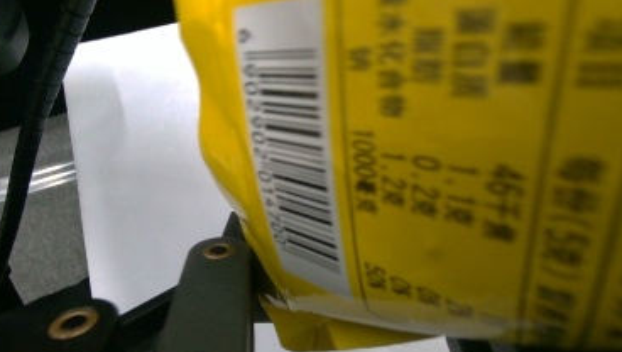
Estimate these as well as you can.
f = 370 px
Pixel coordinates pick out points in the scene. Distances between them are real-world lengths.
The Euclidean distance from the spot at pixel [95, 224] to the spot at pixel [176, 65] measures 6.3 inches.
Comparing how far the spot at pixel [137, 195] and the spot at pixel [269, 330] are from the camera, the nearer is the spot at pixel [269, 330].
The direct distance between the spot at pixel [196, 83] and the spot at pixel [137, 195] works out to 4.5 inches.
